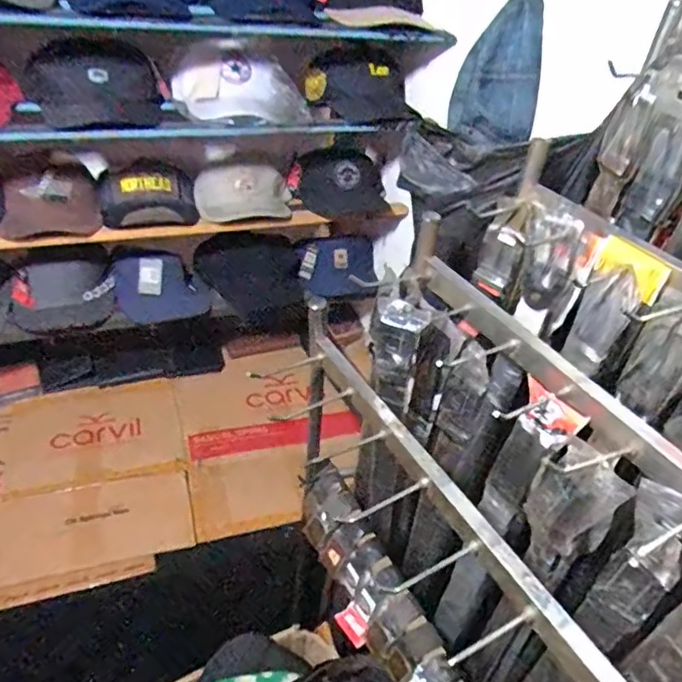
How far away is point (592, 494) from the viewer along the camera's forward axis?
0.453 meters

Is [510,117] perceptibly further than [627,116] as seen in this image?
Yes

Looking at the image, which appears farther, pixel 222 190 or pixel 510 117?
pixel 222 190

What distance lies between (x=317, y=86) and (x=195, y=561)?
0.889 metres

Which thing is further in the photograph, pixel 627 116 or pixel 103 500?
pixel 103 500

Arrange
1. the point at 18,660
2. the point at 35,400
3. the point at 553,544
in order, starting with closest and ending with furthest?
the point at 553,544 → the point at 18,660 → the point at 35,400

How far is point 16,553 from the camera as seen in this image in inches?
37.72

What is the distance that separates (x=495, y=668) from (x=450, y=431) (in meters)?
0.287

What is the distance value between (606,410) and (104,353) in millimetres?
1032

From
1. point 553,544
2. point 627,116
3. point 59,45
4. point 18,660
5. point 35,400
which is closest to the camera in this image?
point 553,544

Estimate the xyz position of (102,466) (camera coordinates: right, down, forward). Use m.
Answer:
(-0.465, 0.245, 1.099)

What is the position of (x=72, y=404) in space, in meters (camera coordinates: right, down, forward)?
(-0.574, 0.136, 1.205)

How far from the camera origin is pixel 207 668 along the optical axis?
78.3 cm

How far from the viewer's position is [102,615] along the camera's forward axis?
964 millimetres

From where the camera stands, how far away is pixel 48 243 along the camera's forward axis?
100.5 centimetres

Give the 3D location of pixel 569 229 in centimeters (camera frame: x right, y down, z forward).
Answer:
(23.7, -11.6, 58.4)

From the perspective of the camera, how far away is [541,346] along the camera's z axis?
1.830 feet

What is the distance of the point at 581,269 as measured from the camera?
59.5cm

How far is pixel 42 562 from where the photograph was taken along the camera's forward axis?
3.112 feet

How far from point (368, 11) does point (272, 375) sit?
788mm

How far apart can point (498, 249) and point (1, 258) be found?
850 mm

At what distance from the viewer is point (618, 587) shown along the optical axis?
449 mm

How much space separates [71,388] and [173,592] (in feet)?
1.670
